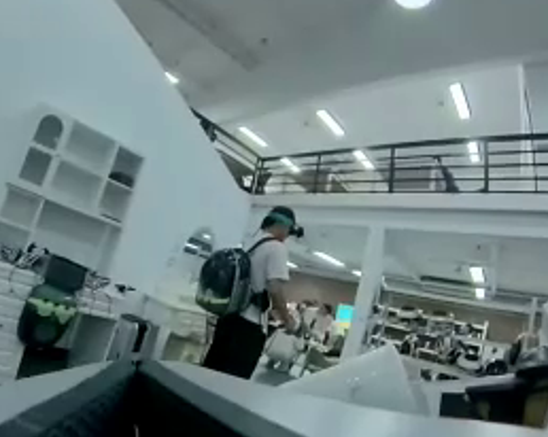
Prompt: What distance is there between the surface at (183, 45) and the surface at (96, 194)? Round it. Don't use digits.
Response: eighteen feet

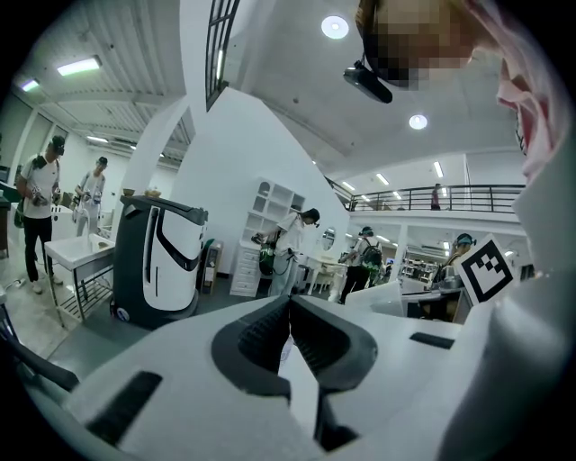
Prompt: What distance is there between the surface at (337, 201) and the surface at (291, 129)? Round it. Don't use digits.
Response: fifteen feet

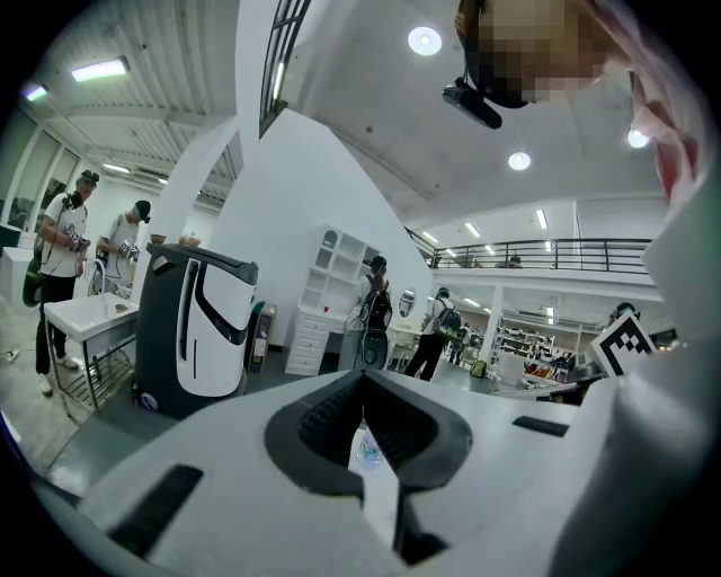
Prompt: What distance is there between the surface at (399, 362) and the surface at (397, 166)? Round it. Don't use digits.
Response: twenty-one feet

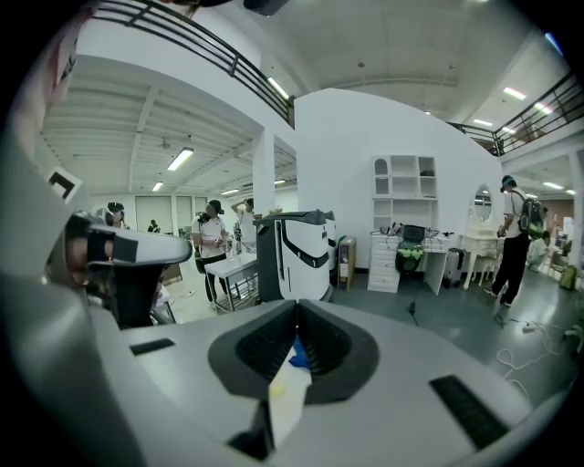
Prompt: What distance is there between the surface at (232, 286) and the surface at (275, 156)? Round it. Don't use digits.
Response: ten feet

